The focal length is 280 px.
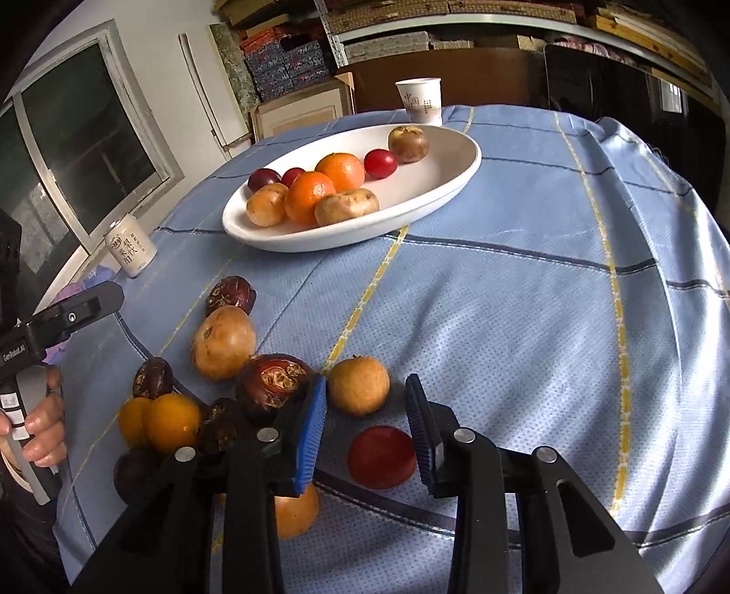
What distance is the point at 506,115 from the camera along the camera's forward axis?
0.356m

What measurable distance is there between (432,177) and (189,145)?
4.805ft

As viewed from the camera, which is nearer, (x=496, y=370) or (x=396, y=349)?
(x=496, y=370)

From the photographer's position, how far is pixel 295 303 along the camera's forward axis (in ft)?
0.607

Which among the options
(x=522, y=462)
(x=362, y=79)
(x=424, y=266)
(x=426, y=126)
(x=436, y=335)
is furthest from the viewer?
(x=362, y=79)

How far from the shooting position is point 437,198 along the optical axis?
0.544 ft

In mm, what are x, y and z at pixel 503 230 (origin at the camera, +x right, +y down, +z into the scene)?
(100, -59, 183)

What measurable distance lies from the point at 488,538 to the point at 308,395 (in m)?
0.081

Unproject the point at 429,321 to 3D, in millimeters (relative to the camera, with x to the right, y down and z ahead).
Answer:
(34, 5, 150)

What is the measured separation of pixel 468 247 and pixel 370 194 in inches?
3.03

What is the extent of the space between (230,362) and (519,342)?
0.155 meters

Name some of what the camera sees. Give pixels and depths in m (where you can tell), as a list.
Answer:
- white oval plate [438,183]
- red tomato [381,457]: 0.093 m

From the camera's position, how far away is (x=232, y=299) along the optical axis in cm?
17.6

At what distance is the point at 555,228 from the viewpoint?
0.171 metres

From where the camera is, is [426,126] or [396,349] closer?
[396,349]

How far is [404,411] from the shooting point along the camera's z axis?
12.2 cm

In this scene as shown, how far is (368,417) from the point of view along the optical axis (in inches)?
4.91

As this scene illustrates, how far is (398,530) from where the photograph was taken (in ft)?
0.290
